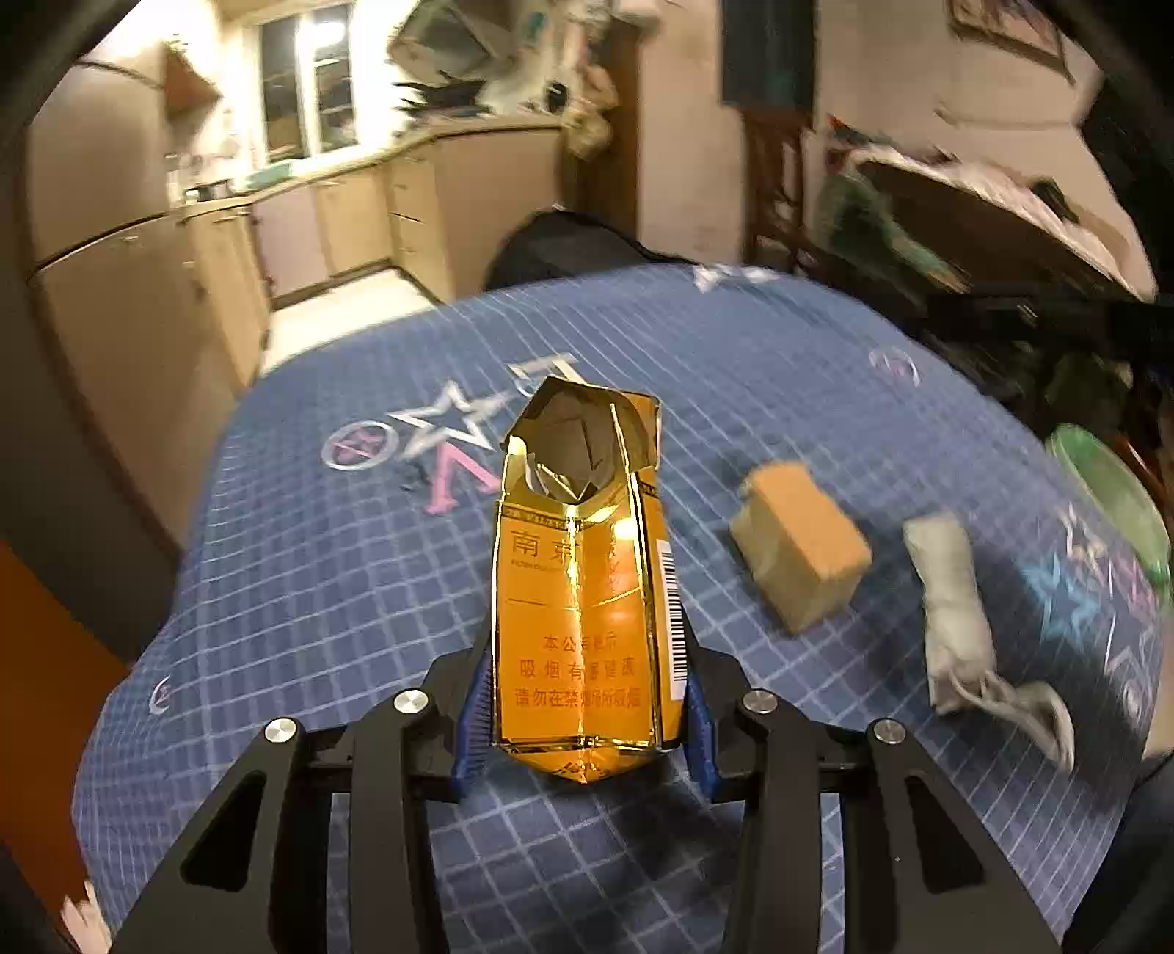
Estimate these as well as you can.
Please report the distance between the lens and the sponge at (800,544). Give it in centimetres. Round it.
12 centimetres
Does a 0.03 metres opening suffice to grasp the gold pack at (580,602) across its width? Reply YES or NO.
NO
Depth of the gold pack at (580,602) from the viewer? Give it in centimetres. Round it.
10 centimetres
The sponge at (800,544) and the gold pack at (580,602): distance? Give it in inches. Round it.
3 inches
